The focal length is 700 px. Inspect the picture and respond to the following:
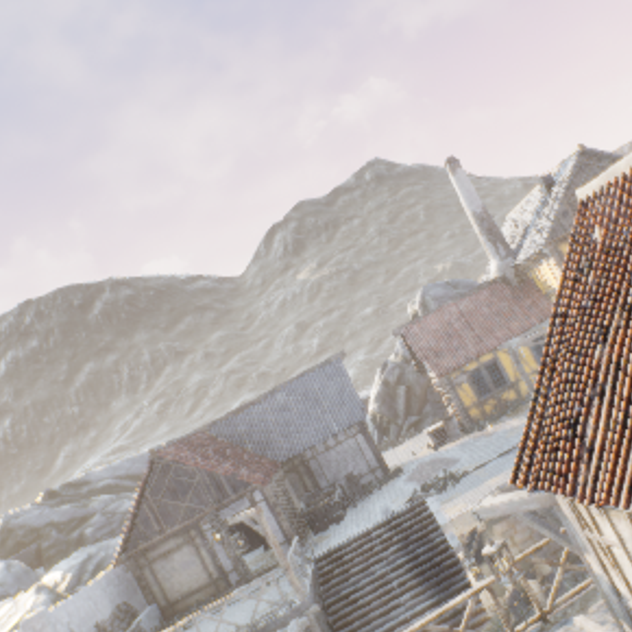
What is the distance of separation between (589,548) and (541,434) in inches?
57.6

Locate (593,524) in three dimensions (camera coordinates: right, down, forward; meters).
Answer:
(3.10, 2.31, 7.40)

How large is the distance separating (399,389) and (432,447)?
963 centimetres

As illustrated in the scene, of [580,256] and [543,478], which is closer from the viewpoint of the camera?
[543,478]

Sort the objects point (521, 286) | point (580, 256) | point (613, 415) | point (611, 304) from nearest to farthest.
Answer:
point (613, 415), point (611, 304), point (580, 256), point (521, 286)

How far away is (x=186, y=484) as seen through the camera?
1034 inches

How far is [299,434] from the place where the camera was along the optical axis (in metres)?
31.4

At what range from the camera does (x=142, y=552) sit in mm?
26384

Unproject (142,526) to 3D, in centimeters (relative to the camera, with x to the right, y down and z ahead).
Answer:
(-620, 777, 2624)

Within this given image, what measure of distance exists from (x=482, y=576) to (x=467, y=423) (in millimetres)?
13579

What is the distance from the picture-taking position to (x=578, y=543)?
8.16 metres

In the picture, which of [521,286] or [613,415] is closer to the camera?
[613,415]

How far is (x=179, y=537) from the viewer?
2640 cm

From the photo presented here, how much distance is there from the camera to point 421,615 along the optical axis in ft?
68.2

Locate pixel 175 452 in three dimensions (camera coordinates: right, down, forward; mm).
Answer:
(-5065, 5108, 26510)

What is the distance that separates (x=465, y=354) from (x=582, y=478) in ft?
81.8

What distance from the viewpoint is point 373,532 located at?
24.0m

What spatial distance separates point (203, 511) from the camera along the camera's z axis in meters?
26.2

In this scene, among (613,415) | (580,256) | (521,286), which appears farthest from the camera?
(521,286)

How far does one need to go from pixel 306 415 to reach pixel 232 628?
471 inches

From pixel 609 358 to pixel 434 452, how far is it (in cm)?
2476

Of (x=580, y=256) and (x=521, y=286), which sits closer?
(x=580, y=256)

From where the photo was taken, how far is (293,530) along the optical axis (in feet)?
86.5
